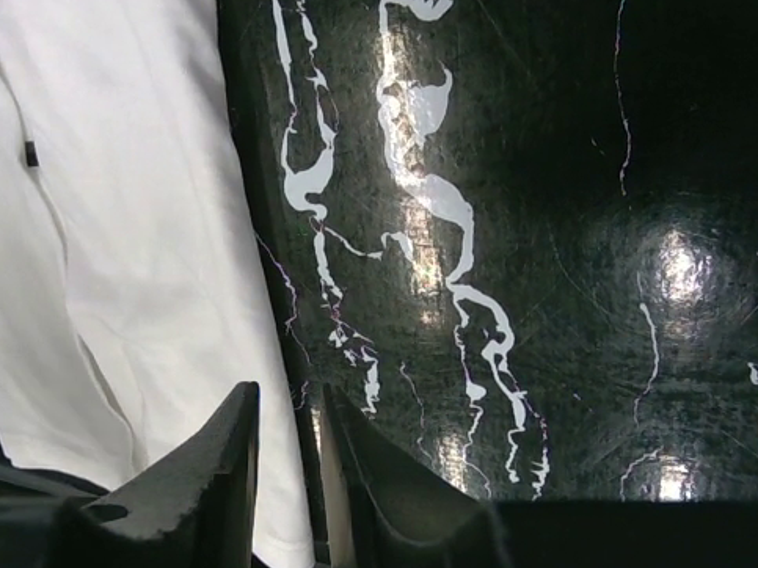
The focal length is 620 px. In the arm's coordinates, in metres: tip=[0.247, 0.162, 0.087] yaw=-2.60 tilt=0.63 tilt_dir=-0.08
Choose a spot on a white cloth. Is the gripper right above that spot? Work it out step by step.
White cloth: at (102, 21)
Going straight down, the gripper lands at: (406, 278)
Offset right in the image ~ -0.112 m
Offset up in the image ~ 0.076 m
Image right, in the arm's axes = (cos(yaw), sin(yaw)) = (cos(-2.60), sin(-2.60)) = (-0.857, -0.516)
Image up, in the arm's axes = (-sin(yaw), cos(yaw)) = (0.516, -0.857)
Move = offset right * image right + offset up * image up = -0.112 * (-0.857, -0.516) + 0.076 * (0.516, -0.857) = (0.135, -0.007) m
Goal = tip + move = (0.247, 0.162) + (0.135, -0.007) = (0.382, 0.155) m
Length of the move = sqrt(0.135**2 + (-0.007)**2) = 0.135 m
Lined up (within 0.02 m)? 0.135 >= 0.02, so no
